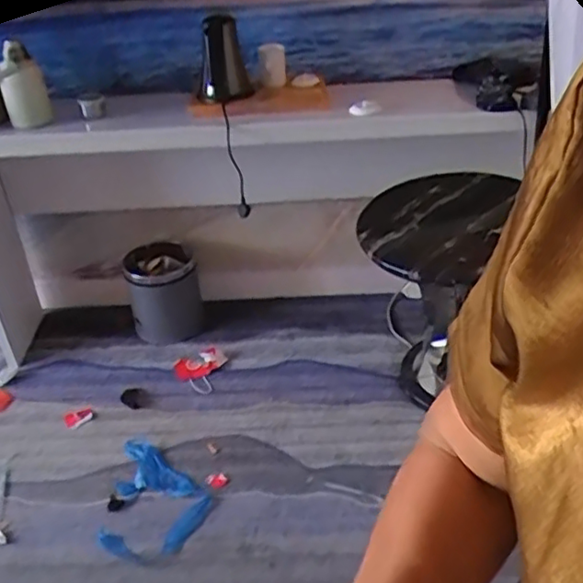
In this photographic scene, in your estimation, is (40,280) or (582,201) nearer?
(582,201)

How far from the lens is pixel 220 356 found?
2019mm

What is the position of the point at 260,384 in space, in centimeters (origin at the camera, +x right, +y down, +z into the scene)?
(-9.2, 28.0, 190.4)

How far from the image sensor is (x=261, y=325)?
85.17 inches

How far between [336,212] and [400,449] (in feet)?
2.731

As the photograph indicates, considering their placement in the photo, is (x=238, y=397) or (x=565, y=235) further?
(x=238, y=397)

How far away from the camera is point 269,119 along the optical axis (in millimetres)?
1694

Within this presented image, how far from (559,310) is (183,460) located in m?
1.530

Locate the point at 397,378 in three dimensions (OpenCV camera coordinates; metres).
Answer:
(0.318, 0.260, 1.898)

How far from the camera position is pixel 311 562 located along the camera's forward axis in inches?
54.57

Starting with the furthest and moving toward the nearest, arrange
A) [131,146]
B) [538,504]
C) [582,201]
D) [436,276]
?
[131,146] → [436,276] → [538,504] → [582,201]

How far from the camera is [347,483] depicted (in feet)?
5.199

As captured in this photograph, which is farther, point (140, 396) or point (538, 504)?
point (140, 396)

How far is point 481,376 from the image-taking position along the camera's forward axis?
1.156ft

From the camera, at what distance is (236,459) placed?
164.6 centimetres

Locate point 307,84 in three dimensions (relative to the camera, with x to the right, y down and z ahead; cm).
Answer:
(4.6, -59.0, 181.1)

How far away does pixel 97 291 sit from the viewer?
2320mm

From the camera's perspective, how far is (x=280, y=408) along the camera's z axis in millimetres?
1810

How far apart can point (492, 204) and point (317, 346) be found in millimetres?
776

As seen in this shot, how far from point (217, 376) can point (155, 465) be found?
369 mm

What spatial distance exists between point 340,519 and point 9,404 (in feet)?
3.419

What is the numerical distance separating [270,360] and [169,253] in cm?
46.7

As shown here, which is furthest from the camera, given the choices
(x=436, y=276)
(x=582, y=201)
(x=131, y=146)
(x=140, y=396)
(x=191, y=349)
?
(x=191, y=349)
